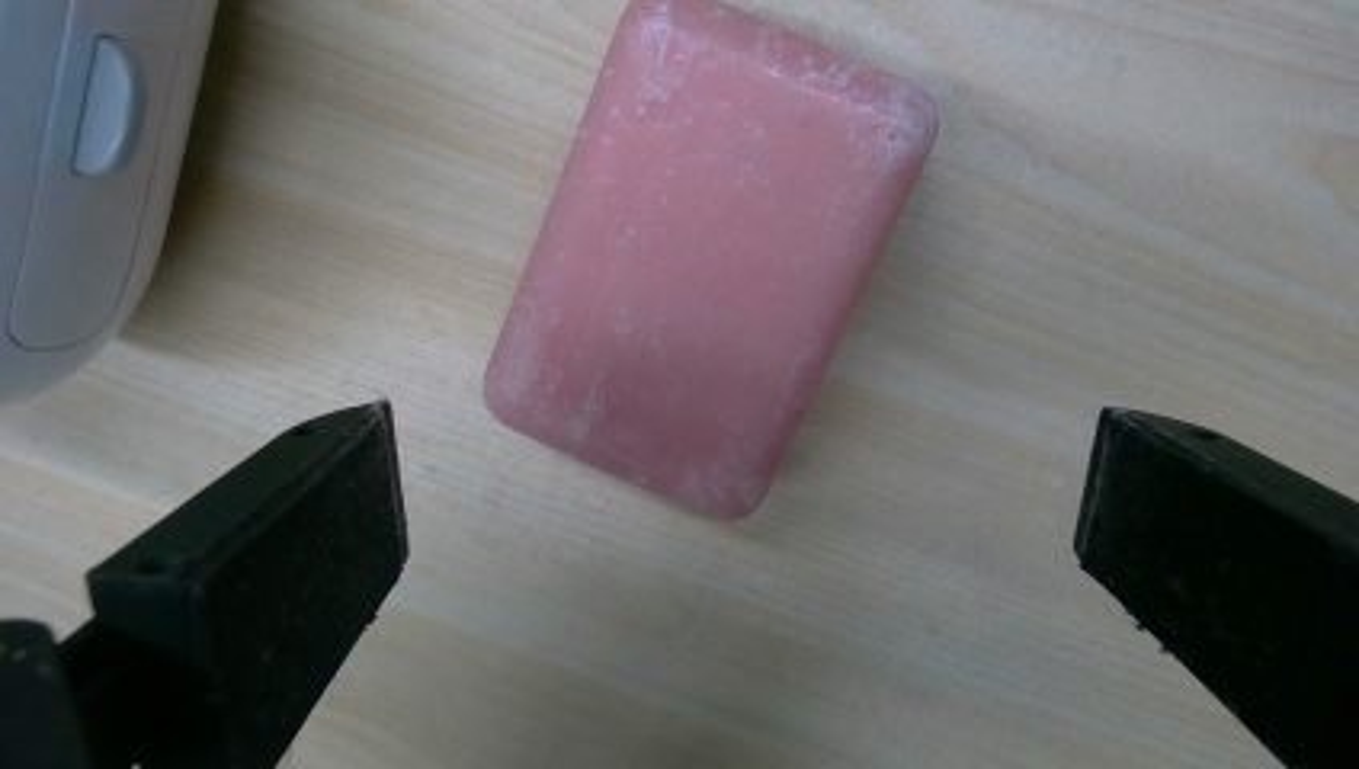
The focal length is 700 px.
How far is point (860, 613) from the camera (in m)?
0.146
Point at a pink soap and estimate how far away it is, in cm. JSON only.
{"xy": [713, 254], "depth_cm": 10.9}
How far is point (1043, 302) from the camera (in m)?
0.132
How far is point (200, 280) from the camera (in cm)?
15.3
